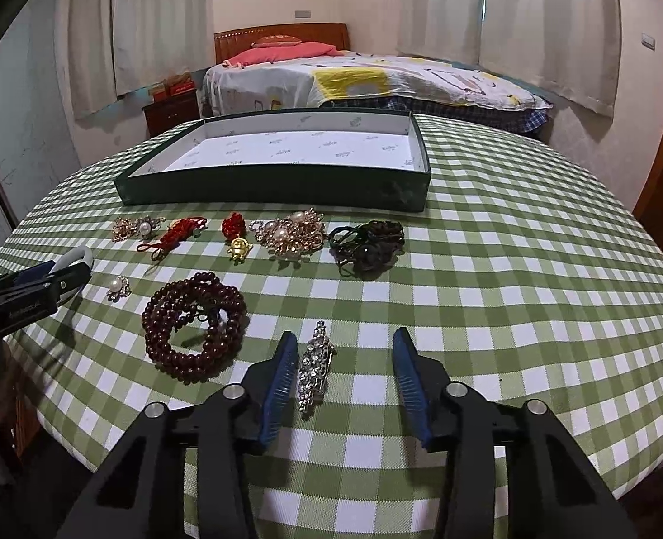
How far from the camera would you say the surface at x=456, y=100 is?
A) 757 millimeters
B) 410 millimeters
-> A)
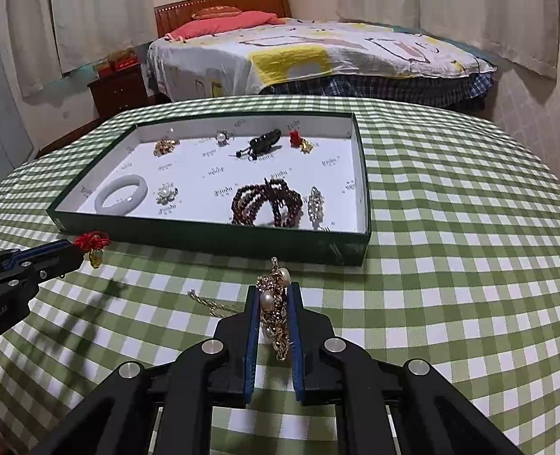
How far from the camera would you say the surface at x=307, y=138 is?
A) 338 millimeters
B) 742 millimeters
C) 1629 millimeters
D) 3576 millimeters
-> A)
